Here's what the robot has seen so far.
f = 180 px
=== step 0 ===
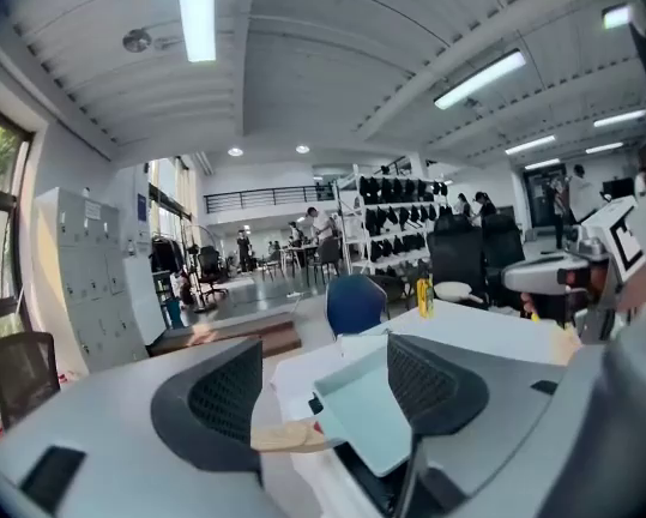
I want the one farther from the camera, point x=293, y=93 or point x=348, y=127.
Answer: Point x=348, y=127.
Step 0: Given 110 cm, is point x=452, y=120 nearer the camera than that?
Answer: No.
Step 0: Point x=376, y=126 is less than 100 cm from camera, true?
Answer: No.
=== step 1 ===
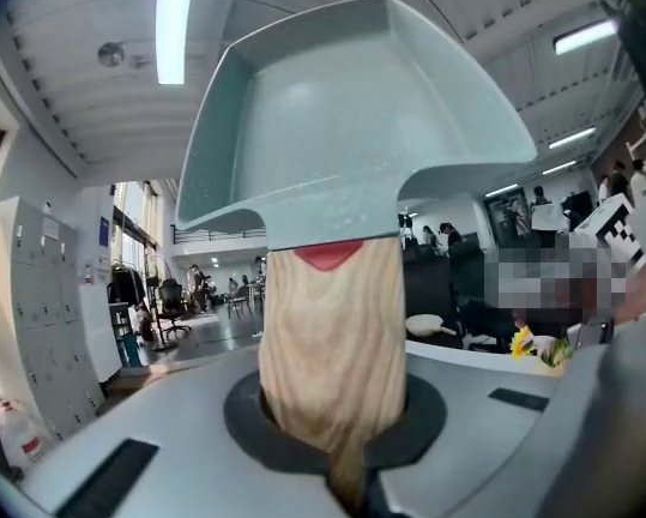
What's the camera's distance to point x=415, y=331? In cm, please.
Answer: ~127 cm.
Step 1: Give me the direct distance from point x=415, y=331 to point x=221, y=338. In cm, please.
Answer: ~281 cm.
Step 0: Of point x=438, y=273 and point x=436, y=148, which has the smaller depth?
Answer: Point x=438, y=273.
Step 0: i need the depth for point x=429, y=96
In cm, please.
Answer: ~170 cm.
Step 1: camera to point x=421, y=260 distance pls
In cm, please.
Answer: ~150 cm.
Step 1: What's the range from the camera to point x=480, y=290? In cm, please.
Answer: ~130 cm.
